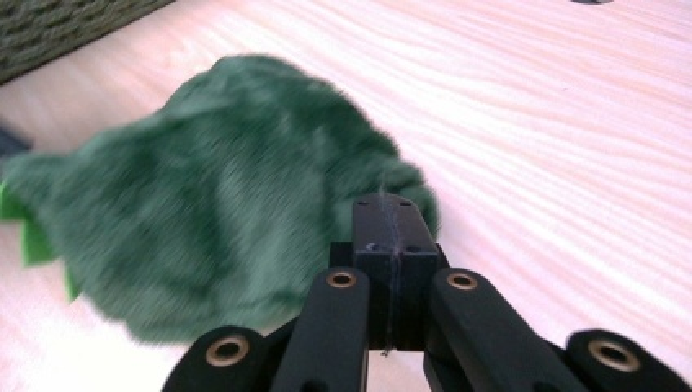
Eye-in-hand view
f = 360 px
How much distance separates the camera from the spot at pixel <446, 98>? ~23.2 cm.
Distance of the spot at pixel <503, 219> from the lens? ~18.1 cm.
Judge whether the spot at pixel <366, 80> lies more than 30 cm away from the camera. No.
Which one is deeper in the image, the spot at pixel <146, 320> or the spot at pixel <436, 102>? The spot at pixel <436, 102>.
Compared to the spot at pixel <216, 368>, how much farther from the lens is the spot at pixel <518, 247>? ~12.1 cm.
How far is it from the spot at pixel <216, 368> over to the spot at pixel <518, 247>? ~15.9 cm.
